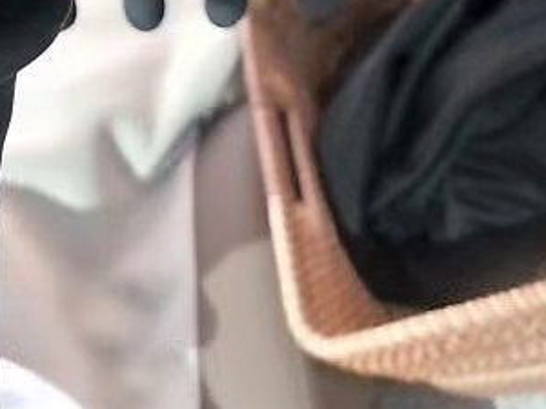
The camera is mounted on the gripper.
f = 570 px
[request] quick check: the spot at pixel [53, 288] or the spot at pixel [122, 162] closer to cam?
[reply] the spot at pixel [53, 288]
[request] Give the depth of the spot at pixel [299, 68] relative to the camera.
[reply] 0.454 m
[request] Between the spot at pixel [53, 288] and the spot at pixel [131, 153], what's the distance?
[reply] 0.108 m
